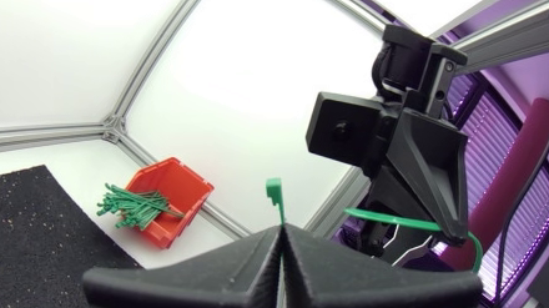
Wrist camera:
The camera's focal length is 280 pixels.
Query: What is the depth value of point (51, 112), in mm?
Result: about 556mm
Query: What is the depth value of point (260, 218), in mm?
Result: about 839mm
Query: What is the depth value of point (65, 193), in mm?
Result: about 461mm
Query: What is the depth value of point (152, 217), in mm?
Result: about 526mm
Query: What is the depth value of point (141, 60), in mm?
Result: about 786mm
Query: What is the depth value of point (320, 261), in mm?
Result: about 61mm
